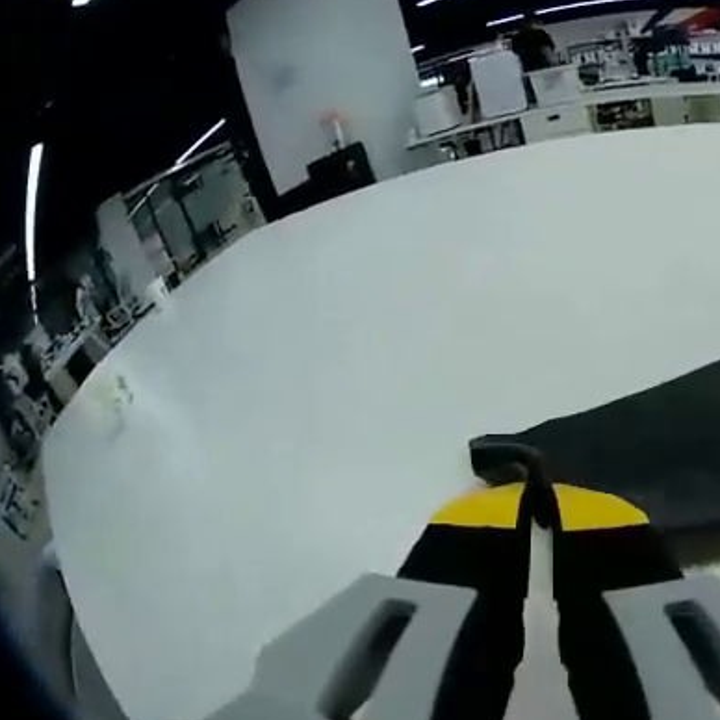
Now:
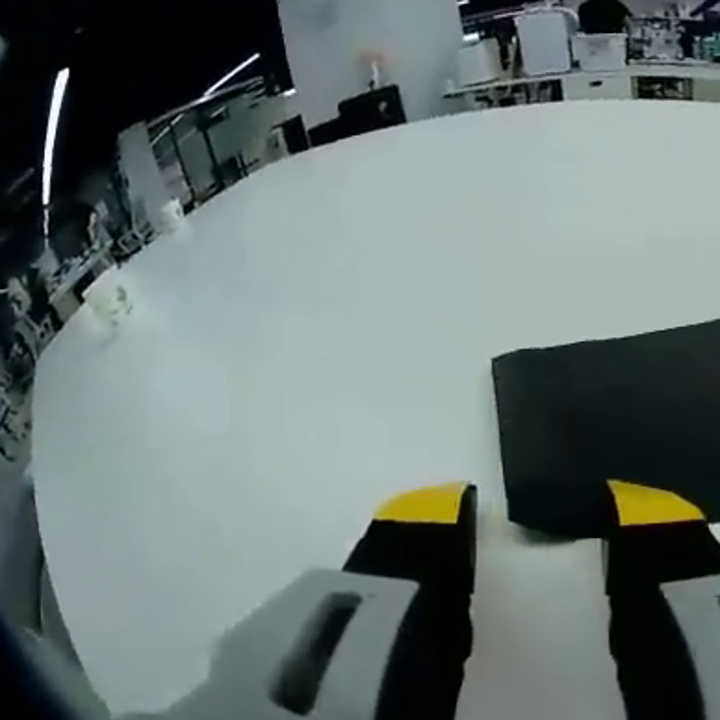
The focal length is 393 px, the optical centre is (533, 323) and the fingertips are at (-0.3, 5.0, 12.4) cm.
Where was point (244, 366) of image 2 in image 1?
[246, 446]
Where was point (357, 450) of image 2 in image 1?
[357, 512]
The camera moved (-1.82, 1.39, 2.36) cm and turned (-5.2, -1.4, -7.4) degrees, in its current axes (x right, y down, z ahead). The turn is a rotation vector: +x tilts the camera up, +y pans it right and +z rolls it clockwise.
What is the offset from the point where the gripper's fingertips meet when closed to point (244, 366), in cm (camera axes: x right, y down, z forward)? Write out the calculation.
Match in image 1: (246, 446)
Lens distortion: too large to triangulate
Estimated depth ≈ 22.7 cm
Right of the camera ≈ -21.0 cm
Down from the camera ≈ 3.1 cm
Offset = (right, down, depth) - fingertips = (-21.0, 3.1, 22.7) - (-0.3, 5.0, 12.4) = (-20.7, -1.9, 10.3) cm
Between the fingers? no
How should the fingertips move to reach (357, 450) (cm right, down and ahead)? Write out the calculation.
Match in image 1: (357, 512)
Lens distortion: too large to triangulate
Estimated depth ≈ 16.5 cm
Right of the camera ≈ -8.3 cm
Down from the camera ≈ 6.0 cm
Offset = (right, down, depth) - fingertips = (-8.3, 6.0, 16.5) - (-0.3, 5.0, 12.4) = (-8.0, 1.0, 4.1) cm
Between the fingers? no
